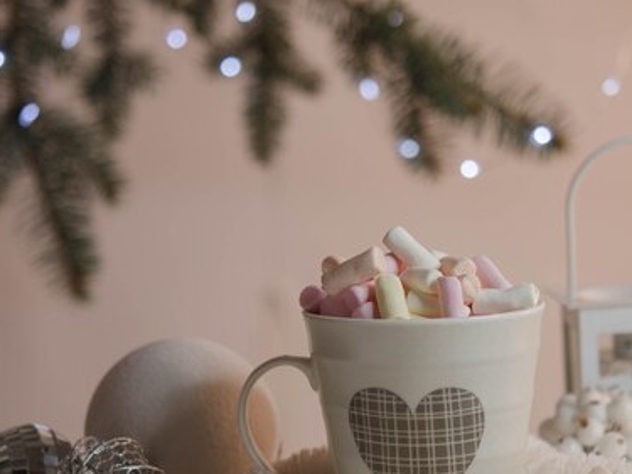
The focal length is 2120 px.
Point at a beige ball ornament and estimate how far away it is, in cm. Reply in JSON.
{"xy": [184, 419], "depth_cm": 90.8}
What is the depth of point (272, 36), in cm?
102.6
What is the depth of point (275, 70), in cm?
103.7
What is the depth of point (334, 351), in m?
0.844
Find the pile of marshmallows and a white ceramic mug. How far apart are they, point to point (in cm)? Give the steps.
Pile of marshmallows: pixel (413, 284), depth ≈ 84.4 cm
White ceramic mug: pixel (422, 409), depth ≈ 83.2 cm
Offset across the image ≈ 4.9 cm
Depth offset = 84.4 - 83.2 = 1.2 cm
Straight-line distance = √(offset across the image² + depth offset²) = √(4.9² + 1.2²) = 5.0 cm
